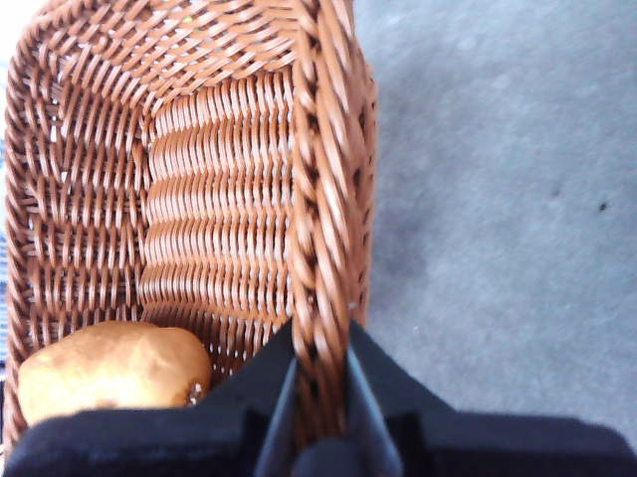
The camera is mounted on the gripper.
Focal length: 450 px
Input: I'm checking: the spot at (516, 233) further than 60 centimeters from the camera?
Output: no
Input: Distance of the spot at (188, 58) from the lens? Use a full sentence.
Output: The estimated depth of the spot at (188, 58) from the camera is 21.6 centimeters.
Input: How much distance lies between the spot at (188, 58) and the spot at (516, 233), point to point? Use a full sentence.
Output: In the real scene, the spot at (188, 58) and the spot at (516, 233) are separated by 19.9 centimeters, point to point.
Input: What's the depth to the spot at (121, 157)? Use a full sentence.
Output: The z-distance from the camera to the spot at (121, 157) is 24.8 centimeters.
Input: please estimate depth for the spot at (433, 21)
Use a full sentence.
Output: The range from the camera to the spot at (433, 21) is 32.2 centimeters.
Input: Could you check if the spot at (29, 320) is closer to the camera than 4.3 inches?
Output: no
